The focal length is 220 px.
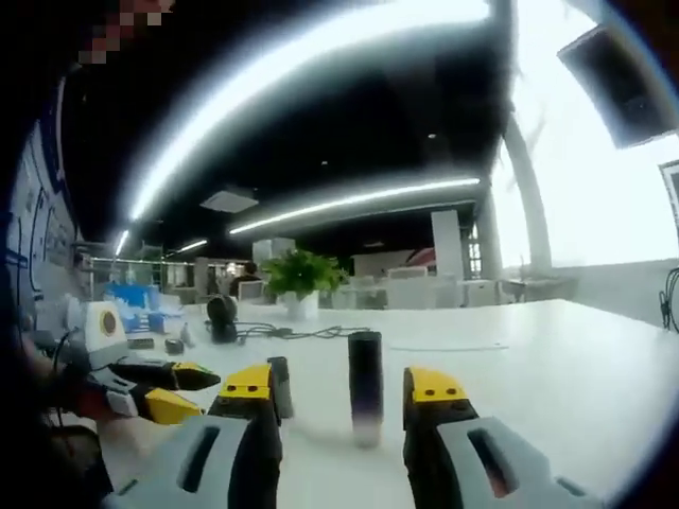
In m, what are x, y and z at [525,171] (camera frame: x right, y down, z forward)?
(1.643, -0.836, 1.497)

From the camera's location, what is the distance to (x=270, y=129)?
2.09 metres

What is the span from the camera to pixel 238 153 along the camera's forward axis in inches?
93.50

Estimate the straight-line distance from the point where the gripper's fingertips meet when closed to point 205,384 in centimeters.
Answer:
17.3

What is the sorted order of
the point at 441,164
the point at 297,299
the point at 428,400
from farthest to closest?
the point at 441,164 > the point at 297,299 > the point at 428,400

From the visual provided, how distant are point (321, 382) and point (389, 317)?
57.3 cm

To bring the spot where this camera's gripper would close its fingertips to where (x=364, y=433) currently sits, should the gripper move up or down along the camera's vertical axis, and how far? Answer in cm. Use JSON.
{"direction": "down", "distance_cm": 12.1}

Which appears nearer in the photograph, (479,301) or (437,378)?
(437,378)

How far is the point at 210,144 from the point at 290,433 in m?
2.94

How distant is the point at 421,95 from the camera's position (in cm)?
171.2

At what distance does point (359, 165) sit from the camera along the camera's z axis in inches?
120.09

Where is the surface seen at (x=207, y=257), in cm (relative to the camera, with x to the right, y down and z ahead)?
(-325.5, -7.5, 439.0)

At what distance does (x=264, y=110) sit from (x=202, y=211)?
114.53 inches

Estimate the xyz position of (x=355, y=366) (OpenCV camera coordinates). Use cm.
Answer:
(0.5, 9.2, 17.9)

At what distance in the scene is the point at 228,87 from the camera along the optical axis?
4.293 ft

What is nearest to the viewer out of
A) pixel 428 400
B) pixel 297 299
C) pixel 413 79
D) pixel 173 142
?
pixel 428 400

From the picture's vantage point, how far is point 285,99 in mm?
1681

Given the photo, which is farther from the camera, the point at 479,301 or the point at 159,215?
the point at 159,215

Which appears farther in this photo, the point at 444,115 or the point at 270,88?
the point at 444,115

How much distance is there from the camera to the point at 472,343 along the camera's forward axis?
445 mm

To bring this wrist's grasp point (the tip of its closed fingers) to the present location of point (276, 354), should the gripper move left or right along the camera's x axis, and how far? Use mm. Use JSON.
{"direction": "left", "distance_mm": 183}

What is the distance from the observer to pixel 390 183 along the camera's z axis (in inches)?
141.84

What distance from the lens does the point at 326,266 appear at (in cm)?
93.7

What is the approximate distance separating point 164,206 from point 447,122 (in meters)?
4.79

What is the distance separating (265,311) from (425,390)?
1.21 metres

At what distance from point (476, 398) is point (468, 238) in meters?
4.83

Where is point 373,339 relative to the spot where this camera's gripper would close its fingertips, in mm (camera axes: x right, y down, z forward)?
(9, 12, 53)
